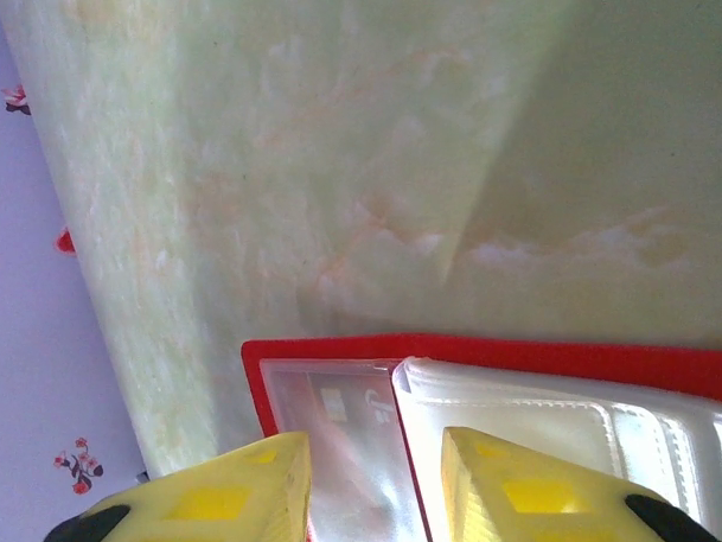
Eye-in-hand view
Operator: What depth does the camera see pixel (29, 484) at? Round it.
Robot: 22 inches
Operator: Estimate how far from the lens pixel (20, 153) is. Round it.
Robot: 22 inches
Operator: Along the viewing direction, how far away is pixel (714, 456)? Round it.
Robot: 3 inches
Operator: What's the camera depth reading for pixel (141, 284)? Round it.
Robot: 13 inches
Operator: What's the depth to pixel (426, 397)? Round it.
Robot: 5 inches
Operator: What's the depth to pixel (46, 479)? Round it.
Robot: 22 inches
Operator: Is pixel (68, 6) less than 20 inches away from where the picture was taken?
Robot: Yes
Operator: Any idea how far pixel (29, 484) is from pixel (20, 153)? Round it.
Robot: 16 inches
